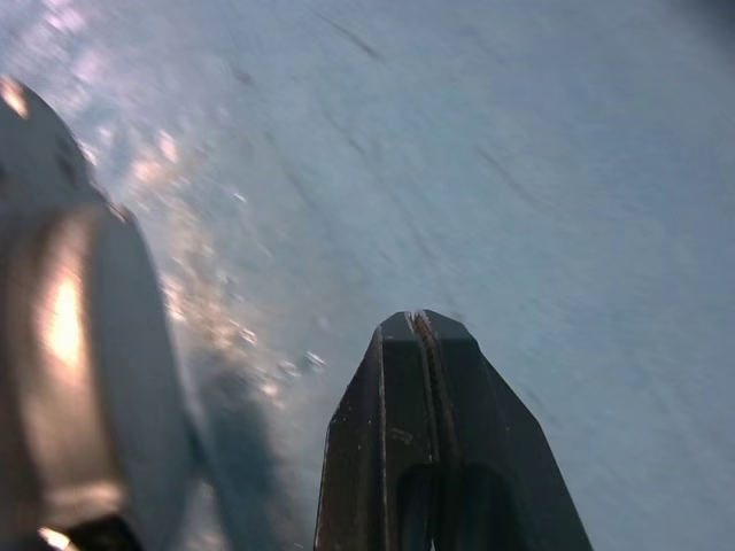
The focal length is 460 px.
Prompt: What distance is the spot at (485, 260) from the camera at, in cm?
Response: 19.7 centimetres.

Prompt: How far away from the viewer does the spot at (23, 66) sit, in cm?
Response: 18.3 centimetres.

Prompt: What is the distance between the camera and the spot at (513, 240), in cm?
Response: 20.4 centimetres.

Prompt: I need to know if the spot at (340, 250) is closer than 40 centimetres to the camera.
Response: Yes.

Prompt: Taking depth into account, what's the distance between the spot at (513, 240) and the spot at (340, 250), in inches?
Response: 3.2 inches.

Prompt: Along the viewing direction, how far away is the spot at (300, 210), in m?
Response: 0.187 metres.

